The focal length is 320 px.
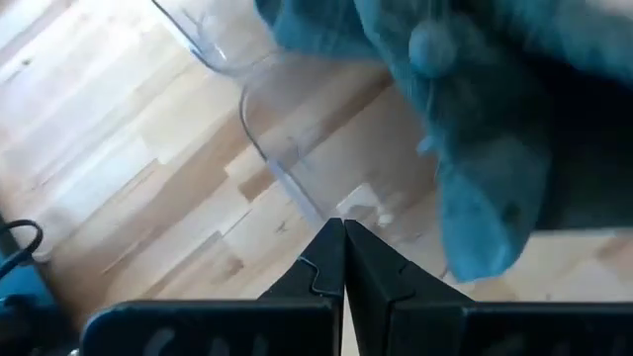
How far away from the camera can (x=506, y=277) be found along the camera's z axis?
27.0cm

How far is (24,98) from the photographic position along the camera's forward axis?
1.162 feet

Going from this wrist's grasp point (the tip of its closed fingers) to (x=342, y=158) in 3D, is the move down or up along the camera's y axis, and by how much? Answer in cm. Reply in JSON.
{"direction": "up", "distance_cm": 3.9}

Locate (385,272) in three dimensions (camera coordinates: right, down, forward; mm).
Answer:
(14, 20, 69)

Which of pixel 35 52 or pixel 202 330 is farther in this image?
pixel 35 52

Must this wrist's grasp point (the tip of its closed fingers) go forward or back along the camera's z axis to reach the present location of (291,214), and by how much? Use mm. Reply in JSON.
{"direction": "forward", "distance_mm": 190}

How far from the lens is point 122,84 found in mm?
340

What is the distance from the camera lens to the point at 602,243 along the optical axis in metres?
0.263

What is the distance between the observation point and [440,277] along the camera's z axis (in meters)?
0.276

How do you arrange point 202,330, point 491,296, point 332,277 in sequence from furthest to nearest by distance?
point 491,296 → point 332,277 → point 202,330

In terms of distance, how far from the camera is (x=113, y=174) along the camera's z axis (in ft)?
1.078

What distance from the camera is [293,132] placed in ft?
1.014

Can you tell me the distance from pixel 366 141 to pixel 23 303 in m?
0.361

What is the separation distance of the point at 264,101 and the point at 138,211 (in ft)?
0.550

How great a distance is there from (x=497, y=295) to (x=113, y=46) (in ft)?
1.495

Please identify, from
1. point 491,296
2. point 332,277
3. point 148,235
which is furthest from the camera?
point 148,235

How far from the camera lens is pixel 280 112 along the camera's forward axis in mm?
313

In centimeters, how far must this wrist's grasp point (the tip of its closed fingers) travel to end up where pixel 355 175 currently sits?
19.0

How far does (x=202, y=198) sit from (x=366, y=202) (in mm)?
159

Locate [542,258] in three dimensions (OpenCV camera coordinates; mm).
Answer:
(189, 66, 268)

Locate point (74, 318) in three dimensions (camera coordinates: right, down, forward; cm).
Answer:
(-24.1, 13.7, 31.3)

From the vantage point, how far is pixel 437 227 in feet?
0.922

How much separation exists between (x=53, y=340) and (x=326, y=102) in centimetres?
34.2

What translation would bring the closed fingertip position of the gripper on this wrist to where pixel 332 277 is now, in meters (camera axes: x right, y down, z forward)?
(-0.007, 0.001, -0.042)

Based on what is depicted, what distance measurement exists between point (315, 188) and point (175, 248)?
14.8 centimetres

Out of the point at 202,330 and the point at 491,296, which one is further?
the point at 491,296
